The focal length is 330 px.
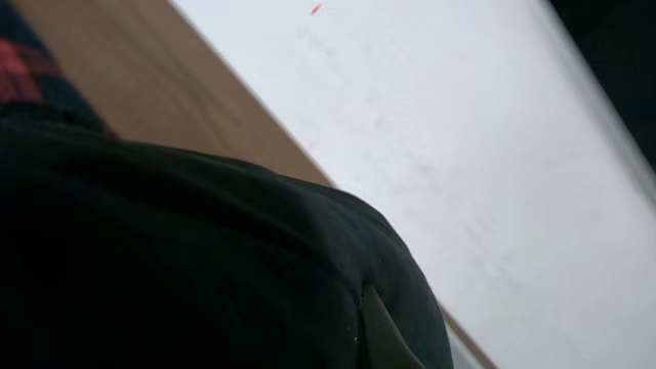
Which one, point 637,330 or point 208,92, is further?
point 637,330

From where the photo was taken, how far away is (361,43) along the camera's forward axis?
0.44m

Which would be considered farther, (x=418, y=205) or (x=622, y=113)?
(x=418, y=205)

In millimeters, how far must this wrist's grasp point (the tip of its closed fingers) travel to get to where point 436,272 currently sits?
556

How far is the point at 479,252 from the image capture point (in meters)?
0.55

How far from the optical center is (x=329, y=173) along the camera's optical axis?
1.851 feet

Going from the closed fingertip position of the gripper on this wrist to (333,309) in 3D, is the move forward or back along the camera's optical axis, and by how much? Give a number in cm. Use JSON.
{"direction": "back", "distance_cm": 1.7}

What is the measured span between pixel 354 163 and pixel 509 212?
247 mm

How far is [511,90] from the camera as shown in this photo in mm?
412

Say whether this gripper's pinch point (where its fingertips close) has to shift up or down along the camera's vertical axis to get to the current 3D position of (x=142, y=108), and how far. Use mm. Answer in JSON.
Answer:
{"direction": "up", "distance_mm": 123}

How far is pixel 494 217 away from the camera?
50.9 centimetres

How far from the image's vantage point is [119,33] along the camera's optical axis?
40.8cm

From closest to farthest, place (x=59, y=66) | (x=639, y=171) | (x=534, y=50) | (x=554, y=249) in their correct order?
(x=59, y=66) → (x=534, y=50) → (x=639, y=171) → (x=554, y=249)

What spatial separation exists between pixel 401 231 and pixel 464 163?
0.540 ft

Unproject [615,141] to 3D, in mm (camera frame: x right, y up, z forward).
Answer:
(352, 54, 407)

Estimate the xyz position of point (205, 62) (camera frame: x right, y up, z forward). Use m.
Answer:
(-0.186, 0.184, 0.493)

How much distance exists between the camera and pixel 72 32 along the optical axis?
0.36 m

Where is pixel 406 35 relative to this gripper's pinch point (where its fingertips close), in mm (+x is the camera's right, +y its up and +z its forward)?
(96, 222, 321)

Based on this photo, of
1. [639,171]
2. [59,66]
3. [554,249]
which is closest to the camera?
[59,66]

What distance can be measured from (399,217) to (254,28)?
0.37 metres

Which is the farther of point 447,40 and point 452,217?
point 452,217

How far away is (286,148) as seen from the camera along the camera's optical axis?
53.4 cm

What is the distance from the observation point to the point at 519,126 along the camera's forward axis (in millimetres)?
431

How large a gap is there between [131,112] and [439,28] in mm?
373

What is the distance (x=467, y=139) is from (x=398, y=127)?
0.10 metres

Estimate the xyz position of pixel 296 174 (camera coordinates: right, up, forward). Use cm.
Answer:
(-5.3, 1.7, 52.1)

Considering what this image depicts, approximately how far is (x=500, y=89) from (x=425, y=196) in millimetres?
188
